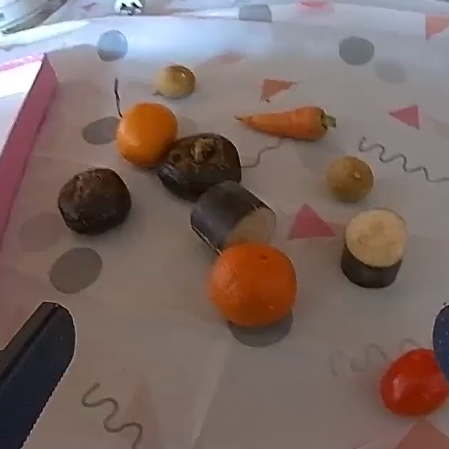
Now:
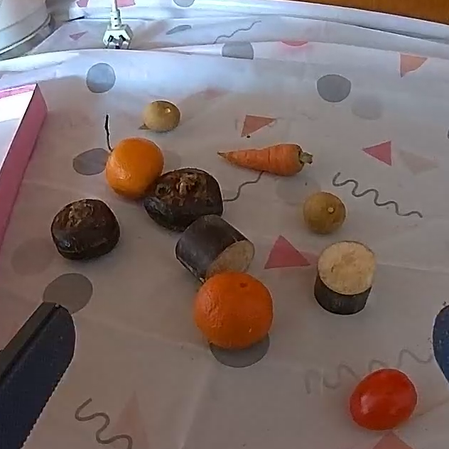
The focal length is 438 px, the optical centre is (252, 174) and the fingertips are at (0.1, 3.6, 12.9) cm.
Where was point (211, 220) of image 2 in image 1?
[228, 187]
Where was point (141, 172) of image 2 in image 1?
[153, 138]
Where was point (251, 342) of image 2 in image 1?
[273, 319]
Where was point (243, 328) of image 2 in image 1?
[263, 305]
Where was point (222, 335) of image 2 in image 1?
[241, 312]
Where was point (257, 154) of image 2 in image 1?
[277, 118]
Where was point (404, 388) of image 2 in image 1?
[436, 372]
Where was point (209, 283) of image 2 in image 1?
[226, 255]
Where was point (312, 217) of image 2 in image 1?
[337, 183]
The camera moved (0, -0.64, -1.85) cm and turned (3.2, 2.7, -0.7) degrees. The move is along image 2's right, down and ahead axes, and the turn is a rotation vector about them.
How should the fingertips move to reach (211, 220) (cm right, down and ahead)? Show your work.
Match in image 1: (228, 187)
Lens distortion: small
Corrected for the turn = (228, 187) rotated by (-3.2, -2.7, 0.7) degrees = (207, 211)
Shift in y = 211 − 220 = -9 px, too small to triangulate
Estimated depth ≈ 23.8 cm
Right of the camera = (x − centre x) × depth / focal length = (211 − 252) × 23.8 / 438 = -2.2 cm
Down from the camera = (y − centre y) × depth / focal length = (220 − 174) × 23.8 / 438 = 2.5 cm
Offset = (right, down, depth) − fingertips = (-2.2, 2.5, 23.8) − (0.1, 3.6, 12.9) = (-2.3, -1.1, 10.9) cm
Between the fingers? no
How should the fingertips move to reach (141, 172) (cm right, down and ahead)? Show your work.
Match in image 1: (153, 138)
Lens distortion: small
Corrected for the turn = (153, 138) rotated by (-3.2, -2.7, 0.7) degrees = (132, 161)
Shift in y = 161 − 172 = -11 px
Pixels from centre = 161 − 174 = -13 px
Depth = (focal length × move down − pixels from centre × move ahead) / shift = (438 × (-0.64) − (-13) × (-1.85)) / (-11) = (-280.32 − 24.05) / (-11) = -304.37 / (-11) = 27.7 cm
Right of the camera ≈ -7.2 cm
Down from the camera ≈ -0.2 cm
Offset = (right, down, depth) − fingertips = (-7.2, -0.2, 27.7) − (0.1, 3.6, 12.9) = (-7.3, -3.8, 14.8) cm
Between the fingers? no
